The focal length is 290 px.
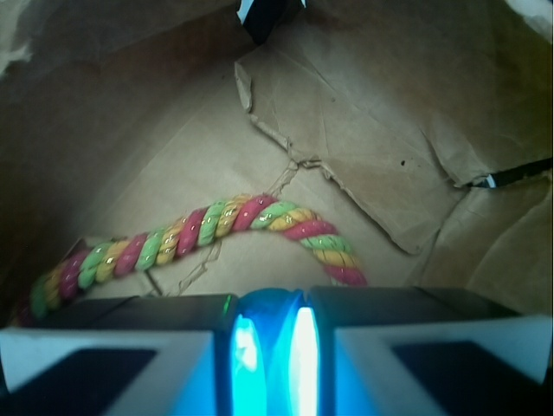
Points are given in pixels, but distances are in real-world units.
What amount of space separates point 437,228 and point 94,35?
0.19 m

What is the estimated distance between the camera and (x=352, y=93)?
171mm

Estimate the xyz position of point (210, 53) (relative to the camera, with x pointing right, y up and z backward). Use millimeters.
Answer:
(-31, 95, -167)

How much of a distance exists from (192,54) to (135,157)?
68 mm

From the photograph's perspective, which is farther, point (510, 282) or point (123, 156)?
point (123, 156)

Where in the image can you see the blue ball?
[268,317]

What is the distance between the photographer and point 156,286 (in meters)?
0.15

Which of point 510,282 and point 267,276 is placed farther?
point 267,276

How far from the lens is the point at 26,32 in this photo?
3.52 inches

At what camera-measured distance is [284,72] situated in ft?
0.56

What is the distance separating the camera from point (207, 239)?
0.14 meters

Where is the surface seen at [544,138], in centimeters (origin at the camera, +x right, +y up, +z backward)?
(11.4, 3.0, -10.3)

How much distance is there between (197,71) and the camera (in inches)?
6.63

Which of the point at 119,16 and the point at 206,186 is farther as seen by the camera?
the point at 206,186

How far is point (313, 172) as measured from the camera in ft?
0.54

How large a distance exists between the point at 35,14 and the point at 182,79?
0.279ft

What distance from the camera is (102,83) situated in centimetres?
13.5

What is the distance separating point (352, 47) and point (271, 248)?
124 mm
